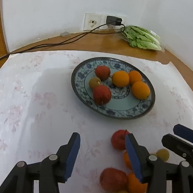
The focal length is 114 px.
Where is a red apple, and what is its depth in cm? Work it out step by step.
Pixel: (119, 139)
Opposite edges: (116, 150), (121, 129)
Apparent size = √((121 − 116)² + (150 − 129)²) = 22 px
Physical size ≈ 3.0 cm
Distance from the camera = focal length × physical size ÷ apparent size = 114 × 3.0 ÷ 22 = 15.5 cm
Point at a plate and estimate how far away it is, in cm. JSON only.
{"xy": [145, 109], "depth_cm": 20.1}
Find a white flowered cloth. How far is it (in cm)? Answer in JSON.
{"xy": [22, 109], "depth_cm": 16.5}
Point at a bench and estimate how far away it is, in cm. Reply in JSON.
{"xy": [99, 43], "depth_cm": 37.7}
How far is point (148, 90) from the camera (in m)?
0.209
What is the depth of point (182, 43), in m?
0.449
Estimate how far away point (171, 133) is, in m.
0.199
